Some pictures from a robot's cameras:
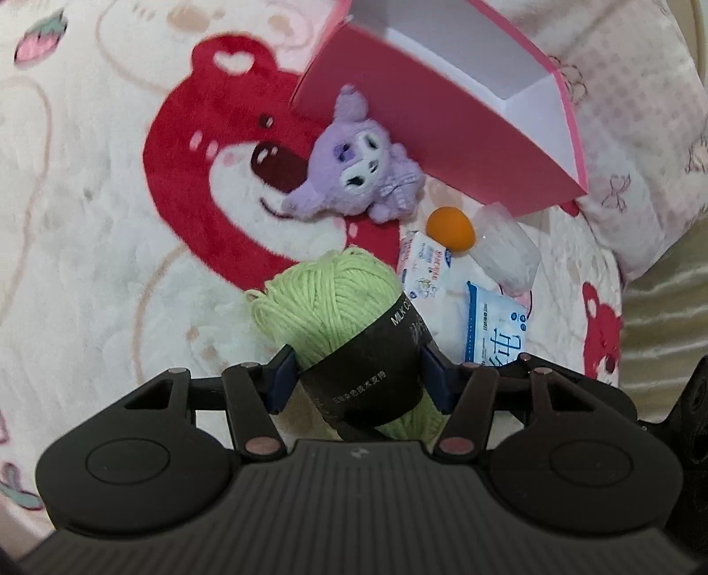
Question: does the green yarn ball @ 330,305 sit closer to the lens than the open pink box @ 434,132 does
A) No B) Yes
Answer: B

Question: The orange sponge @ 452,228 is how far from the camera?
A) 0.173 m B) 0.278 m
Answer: B

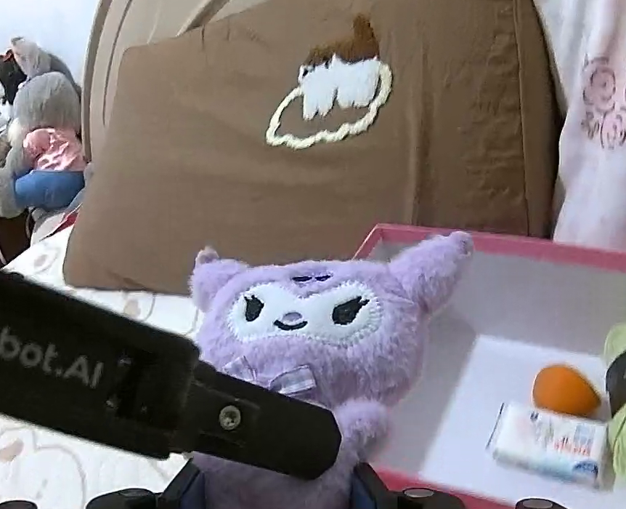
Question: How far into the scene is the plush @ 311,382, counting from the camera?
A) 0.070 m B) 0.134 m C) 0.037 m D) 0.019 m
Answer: B

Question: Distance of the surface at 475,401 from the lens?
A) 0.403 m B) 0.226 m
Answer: A

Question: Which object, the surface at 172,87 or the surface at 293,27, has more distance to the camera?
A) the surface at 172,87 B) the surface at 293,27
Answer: A

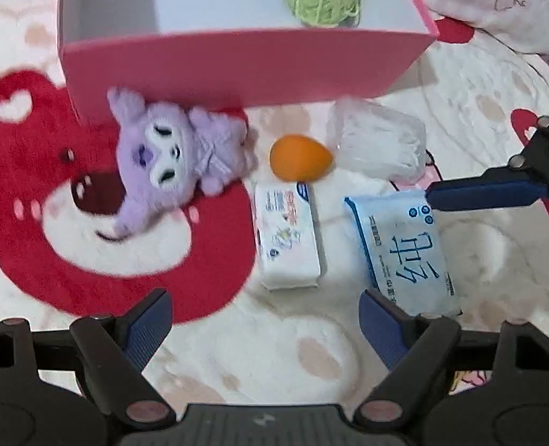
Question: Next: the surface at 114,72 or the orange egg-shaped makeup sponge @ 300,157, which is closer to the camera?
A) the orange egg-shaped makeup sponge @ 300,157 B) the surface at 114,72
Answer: B

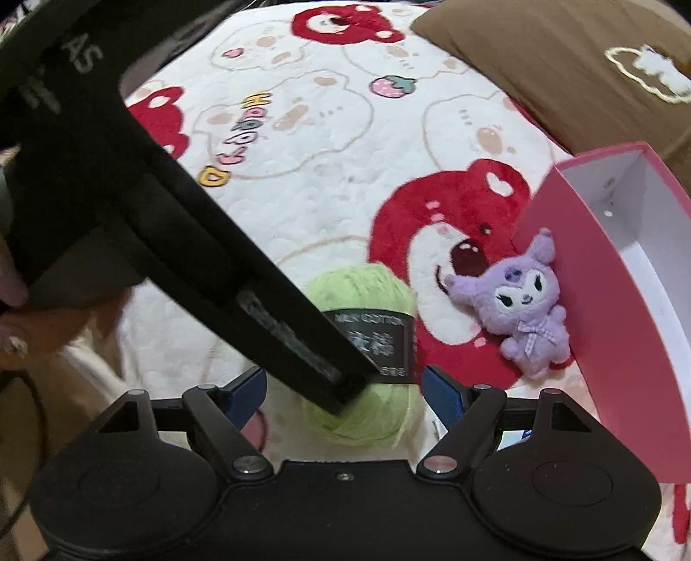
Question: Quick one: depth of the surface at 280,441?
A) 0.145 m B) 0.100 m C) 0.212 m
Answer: C

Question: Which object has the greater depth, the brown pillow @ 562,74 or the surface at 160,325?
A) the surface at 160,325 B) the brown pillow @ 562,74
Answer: B

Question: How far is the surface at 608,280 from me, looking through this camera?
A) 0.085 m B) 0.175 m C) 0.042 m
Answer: B

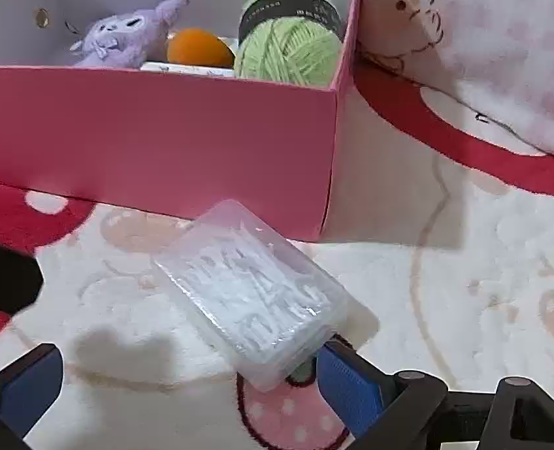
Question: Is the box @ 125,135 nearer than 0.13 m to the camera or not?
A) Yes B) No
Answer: B

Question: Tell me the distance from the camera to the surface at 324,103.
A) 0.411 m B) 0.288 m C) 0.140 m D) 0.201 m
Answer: D

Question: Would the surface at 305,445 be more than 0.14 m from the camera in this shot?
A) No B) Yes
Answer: B

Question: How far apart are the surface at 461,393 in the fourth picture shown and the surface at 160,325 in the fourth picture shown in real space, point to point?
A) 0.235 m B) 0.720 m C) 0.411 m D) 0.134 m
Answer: A

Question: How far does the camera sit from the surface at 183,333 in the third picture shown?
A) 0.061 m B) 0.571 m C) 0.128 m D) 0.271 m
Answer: D

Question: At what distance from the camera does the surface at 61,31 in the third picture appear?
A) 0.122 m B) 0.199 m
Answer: B

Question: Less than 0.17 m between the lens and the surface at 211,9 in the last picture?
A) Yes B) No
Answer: B

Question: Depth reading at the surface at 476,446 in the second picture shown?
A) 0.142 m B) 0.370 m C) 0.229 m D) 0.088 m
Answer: B

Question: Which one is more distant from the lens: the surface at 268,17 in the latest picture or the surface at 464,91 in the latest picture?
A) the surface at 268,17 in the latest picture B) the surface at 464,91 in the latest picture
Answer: B

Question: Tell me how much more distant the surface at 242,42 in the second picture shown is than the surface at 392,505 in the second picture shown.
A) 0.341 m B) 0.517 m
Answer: B

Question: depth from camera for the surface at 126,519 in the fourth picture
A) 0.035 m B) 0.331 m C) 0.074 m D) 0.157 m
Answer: A

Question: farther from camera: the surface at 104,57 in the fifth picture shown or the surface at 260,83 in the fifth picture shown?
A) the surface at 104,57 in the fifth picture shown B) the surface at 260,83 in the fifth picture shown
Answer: A

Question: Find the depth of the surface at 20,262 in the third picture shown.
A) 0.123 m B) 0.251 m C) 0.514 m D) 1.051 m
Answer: B

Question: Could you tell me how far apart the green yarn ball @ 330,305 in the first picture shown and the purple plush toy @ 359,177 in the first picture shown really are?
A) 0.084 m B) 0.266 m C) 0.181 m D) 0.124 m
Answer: D

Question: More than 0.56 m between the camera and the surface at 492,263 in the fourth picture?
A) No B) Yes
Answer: A

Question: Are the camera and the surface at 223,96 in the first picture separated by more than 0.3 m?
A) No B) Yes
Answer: A

